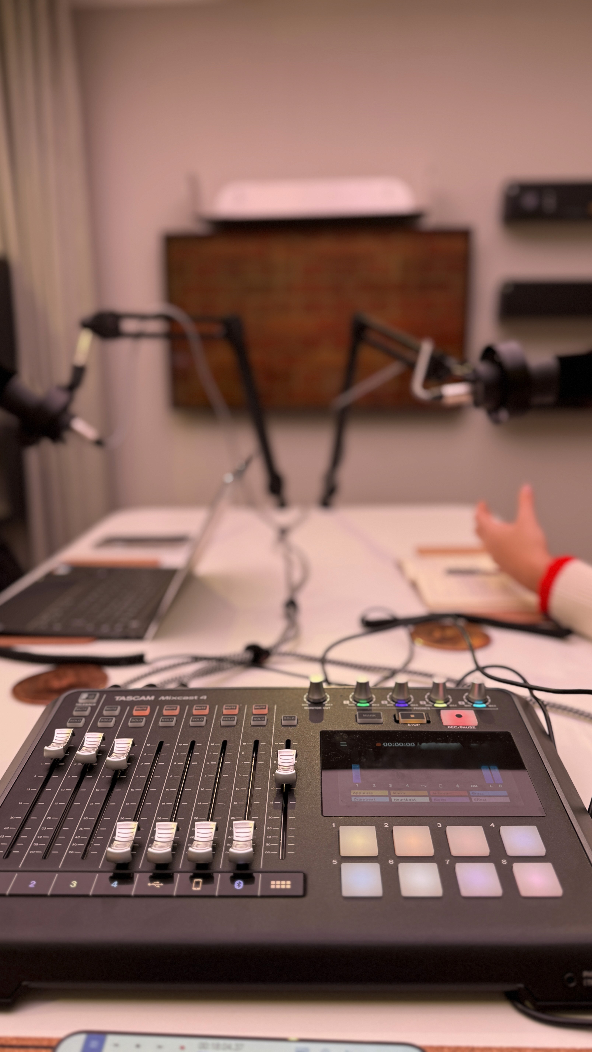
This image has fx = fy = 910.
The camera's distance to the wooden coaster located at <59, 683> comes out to 77.8cm.
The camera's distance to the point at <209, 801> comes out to 55.8cm.
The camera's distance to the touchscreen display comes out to 57.5cm.
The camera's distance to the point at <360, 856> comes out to 52.4cm.
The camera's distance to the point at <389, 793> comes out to 56.4cm.
